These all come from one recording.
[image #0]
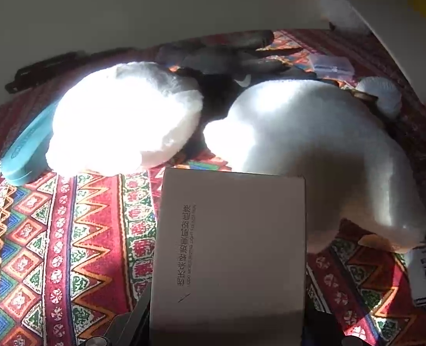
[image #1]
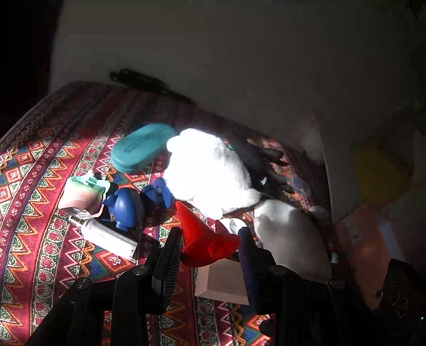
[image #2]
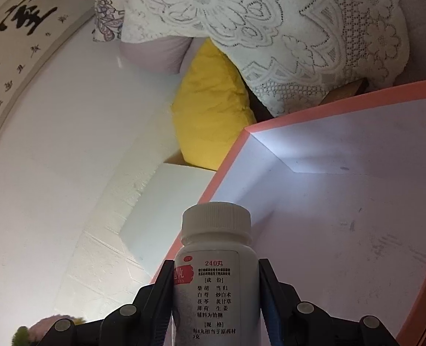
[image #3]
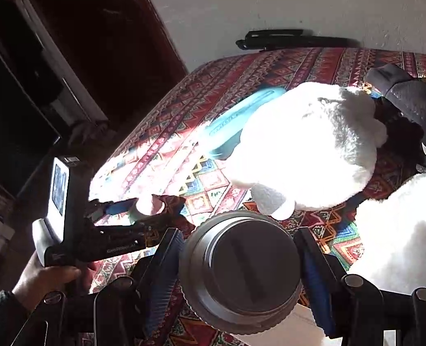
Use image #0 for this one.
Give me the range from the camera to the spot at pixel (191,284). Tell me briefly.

Close to 83 millimeters.

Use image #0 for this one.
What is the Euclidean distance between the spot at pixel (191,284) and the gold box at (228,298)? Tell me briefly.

Estimated: 14 millimeters.

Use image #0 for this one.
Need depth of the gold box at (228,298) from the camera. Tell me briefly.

About 81 millimeters from the camera.

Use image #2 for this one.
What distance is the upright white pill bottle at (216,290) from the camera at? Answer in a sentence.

The camera is 81 millimeters from the upright white pill bottle at (216,290).

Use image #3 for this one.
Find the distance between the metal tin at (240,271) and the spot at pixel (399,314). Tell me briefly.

My estimate is 62 millimeters.

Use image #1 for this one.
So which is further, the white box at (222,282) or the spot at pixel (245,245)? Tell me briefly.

That's the white box at (222,282).

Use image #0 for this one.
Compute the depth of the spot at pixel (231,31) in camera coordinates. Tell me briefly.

Somewhere near 513 millimeters.

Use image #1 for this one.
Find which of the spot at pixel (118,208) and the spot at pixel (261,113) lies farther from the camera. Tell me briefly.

The spot at pixel (261,113), it's more distant.

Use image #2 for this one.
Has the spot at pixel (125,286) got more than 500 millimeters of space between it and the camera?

Yes.

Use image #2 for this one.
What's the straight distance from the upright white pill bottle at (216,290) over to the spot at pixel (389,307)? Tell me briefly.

About 182 millimeters.

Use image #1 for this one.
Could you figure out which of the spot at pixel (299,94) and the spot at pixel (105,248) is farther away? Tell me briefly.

The spot at pixel (299,94) is deeper.

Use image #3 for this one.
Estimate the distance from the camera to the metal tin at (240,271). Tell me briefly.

Looks like 93 millimeters.

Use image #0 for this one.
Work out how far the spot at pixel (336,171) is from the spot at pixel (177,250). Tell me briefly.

Close to 110 millimeters.

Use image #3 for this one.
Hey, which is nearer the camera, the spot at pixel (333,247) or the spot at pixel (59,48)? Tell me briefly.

The spot at pixel (333,247) is closer.

